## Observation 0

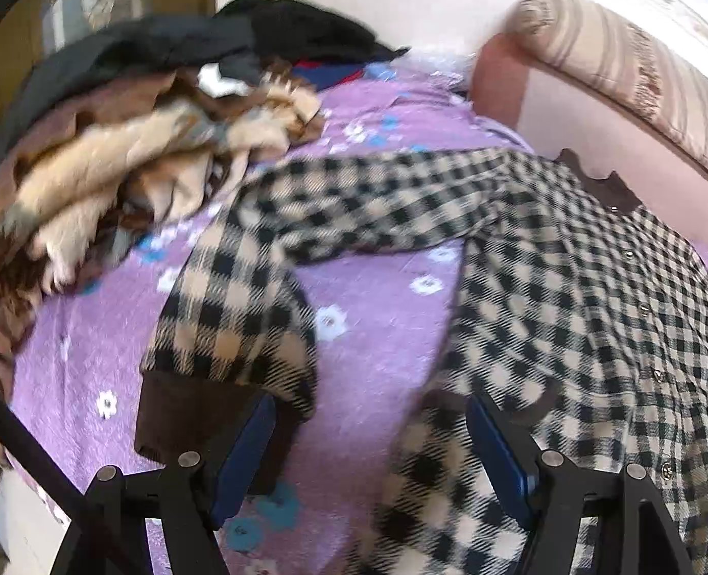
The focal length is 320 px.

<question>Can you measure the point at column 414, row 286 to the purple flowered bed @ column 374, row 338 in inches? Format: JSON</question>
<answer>{"result_in": 2.1}</answer>
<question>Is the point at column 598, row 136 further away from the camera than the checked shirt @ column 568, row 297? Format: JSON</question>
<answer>{"result": true}</answer>
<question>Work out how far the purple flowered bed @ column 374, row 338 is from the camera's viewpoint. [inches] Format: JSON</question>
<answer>{"result_in": 7.5}</answer>
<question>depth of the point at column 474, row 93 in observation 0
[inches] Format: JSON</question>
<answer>{"result_in": 19.2}</answer>
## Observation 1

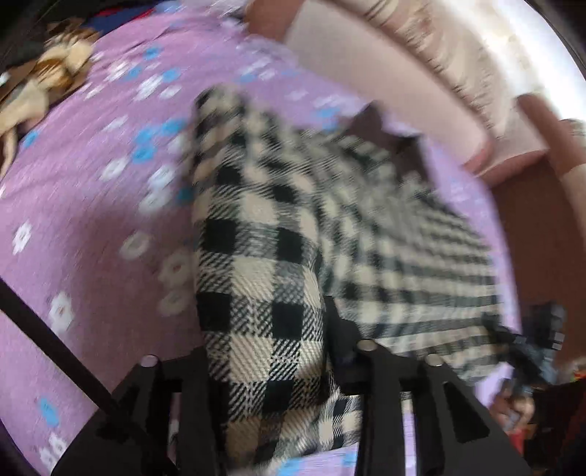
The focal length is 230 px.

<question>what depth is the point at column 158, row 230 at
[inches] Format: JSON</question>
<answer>{"result_in": 5.5}</answer>
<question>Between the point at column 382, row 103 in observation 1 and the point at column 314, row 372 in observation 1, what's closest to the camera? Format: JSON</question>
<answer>{"result": "point at column 314, row 372 in observation 1"}</answer>
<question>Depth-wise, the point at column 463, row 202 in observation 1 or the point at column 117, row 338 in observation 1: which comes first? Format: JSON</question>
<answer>{"result": "point at column 117, row 338 in observation 1"}</answer>
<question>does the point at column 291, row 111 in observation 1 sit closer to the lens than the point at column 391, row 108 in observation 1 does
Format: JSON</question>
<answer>{"result": true}</answer>
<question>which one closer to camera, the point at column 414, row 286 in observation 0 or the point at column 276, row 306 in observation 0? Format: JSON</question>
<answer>{"result": "point at column 276, row 306 in observation 0"}</answer>
